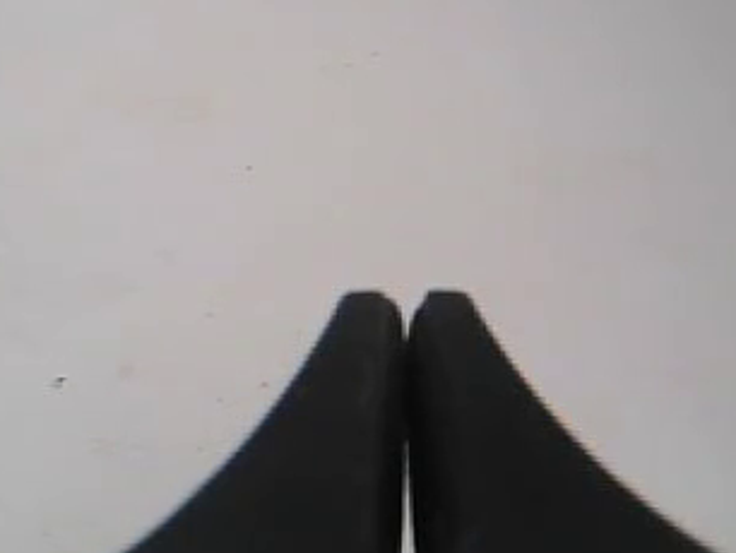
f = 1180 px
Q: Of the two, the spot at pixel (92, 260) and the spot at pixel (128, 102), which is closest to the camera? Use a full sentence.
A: Of the two, the spot at pixel (92, 260) and the spot at pixel (128, 102), the one nearest the camera is the spot at pixel (92, 260).
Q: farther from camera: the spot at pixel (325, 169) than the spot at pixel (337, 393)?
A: Yep.
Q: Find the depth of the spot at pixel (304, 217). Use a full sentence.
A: From the viewpoint of this photo, the spot at pixel (304, 217) is 42.7 centimeters away.
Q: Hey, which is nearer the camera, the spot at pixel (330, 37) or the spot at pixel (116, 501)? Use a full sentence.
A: Comparing how far the spot at pixel (330, 37) and the spot at pixel (116, 501) are from the camera, the nearer is the spot at pixel (116, 501).
